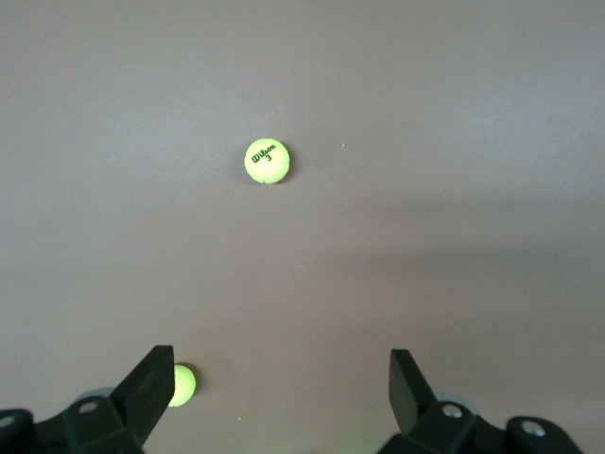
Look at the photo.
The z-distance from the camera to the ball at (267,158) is 53.7 cm.
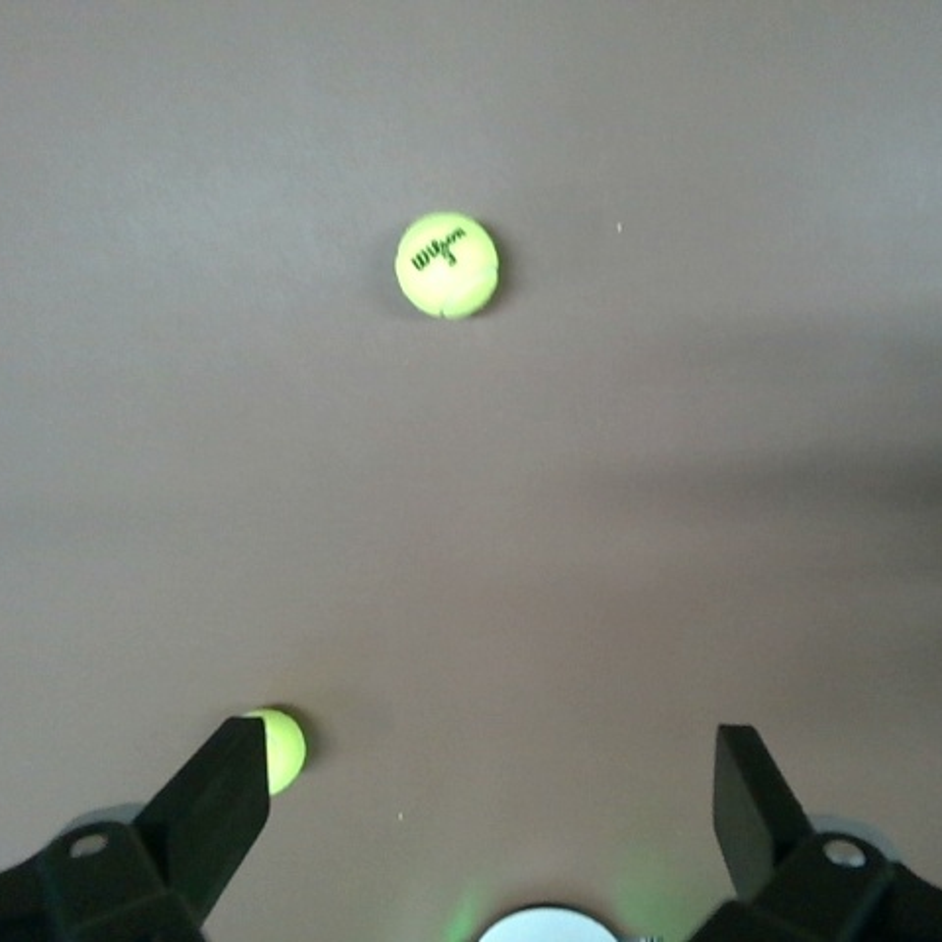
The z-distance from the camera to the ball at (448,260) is 48.8 cm.
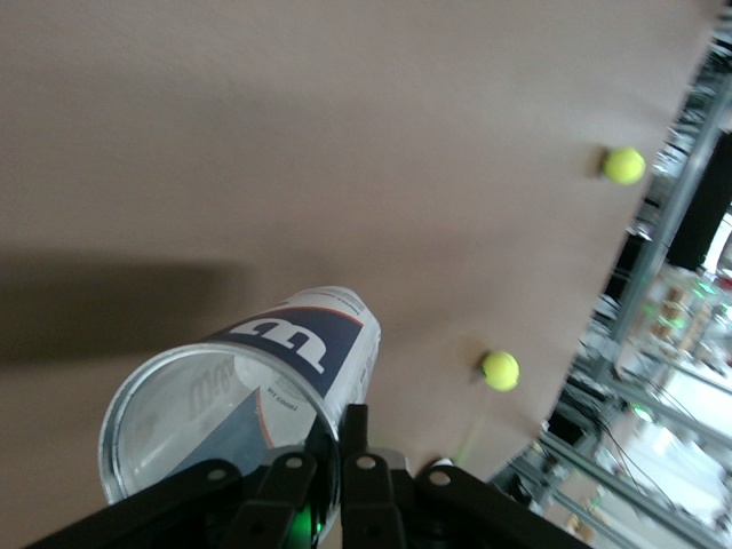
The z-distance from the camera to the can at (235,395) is 20.6 cm.
